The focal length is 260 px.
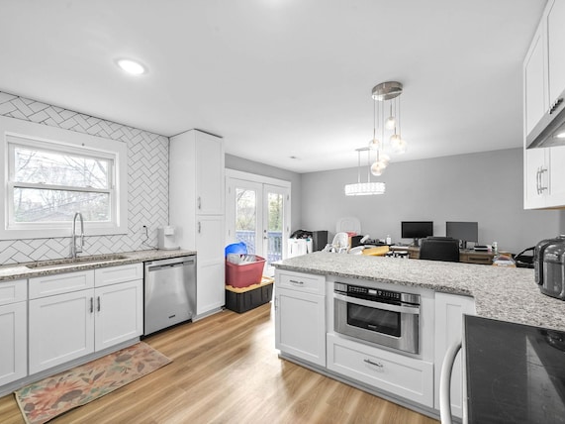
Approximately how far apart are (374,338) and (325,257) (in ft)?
3.25

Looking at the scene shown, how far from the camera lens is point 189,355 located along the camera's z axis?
2.50 m

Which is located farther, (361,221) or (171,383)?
(361,221)

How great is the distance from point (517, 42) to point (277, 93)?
5.64 feet

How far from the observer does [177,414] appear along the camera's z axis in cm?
176

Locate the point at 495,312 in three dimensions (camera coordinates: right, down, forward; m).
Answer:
(0.93, 0.44, 1.09)

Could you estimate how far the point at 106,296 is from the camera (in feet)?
8.37

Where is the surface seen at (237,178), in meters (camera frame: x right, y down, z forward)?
(-0.78, -0.59, 4.71)

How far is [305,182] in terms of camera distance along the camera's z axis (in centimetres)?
659

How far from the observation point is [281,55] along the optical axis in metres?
1.81

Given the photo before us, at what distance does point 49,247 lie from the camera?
266 centimetres

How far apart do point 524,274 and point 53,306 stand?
12.0ft

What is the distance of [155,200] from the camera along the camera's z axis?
3.50m

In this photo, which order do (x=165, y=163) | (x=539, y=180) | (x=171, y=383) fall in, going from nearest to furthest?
(x=539, y=180), (x=171, y=383), (x=165, y=163)

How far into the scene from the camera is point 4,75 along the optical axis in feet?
6.96

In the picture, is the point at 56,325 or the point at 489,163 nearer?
the point at 56,325

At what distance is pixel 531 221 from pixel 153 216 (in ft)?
19.0

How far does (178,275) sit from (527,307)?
309cm

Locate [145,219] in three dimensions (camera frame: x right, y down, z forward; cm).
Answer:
(-173, 10, 340)

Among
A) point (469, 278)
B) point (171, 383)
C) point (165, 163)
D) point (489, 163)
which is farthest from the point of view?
point (489, 163)

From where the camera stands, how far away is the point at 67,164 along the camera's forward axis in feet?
9.44

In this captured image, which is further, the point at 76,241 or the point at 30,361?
the point at 76,241

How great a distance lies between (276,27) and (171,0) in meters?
0.56
